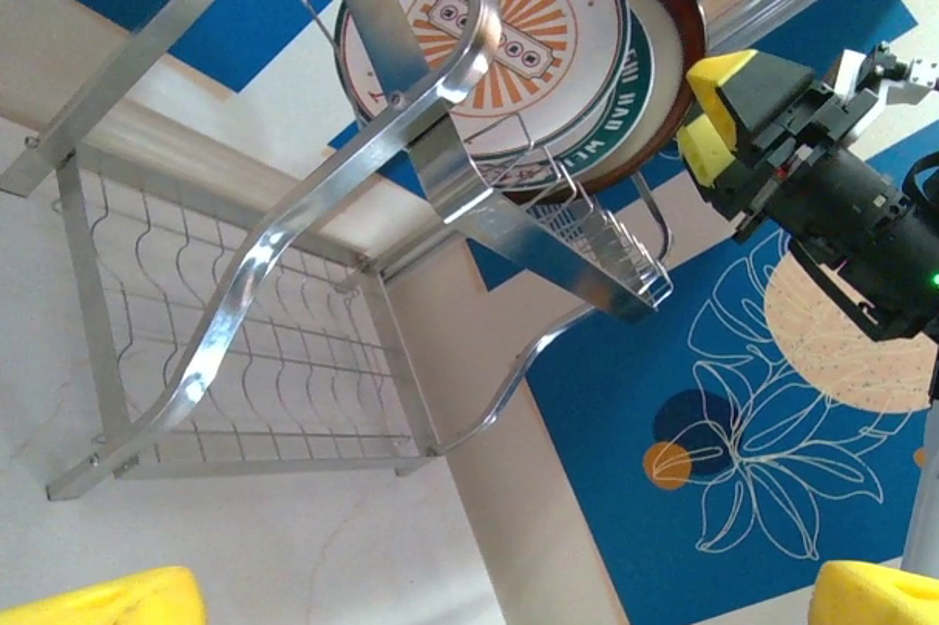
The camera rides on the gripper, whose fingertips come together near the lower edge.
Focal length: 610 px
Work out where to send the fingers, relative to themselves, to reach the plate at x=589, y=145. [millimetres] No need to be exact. 56 mm to the right; 33 mm up; 343 mm forward
